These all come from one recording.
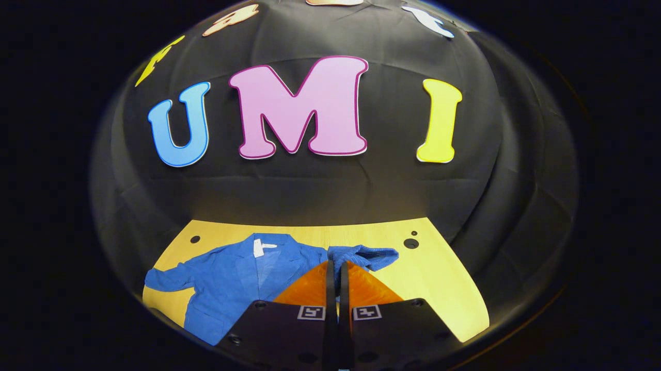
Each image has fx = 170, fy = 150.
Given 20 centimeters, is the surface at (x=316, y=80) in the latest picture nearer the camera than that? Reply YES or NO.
NO.

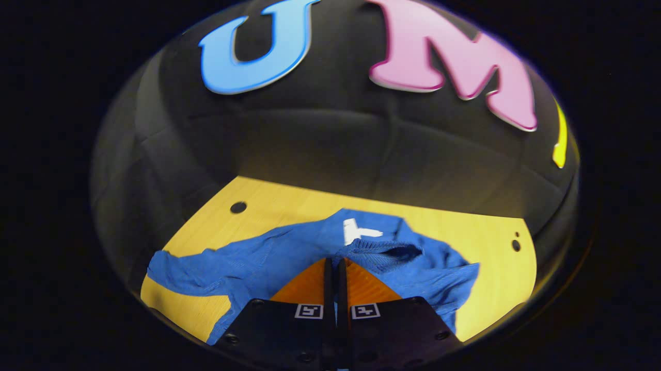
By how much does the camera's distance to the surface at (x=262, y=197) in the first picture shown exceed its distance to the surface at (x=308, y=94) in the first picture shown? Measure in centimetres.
20.3

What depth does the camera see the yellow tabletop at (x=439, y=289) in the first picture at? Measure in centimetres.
30.1

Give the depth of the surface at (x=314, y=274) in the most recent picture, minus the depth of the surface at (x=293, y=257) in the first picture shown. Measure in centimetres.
-36.1

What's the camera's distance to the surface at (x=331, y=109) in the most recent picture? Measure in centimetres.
27.3

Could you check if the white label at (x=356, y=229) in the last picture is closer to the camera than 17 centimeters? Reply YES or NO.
NO.

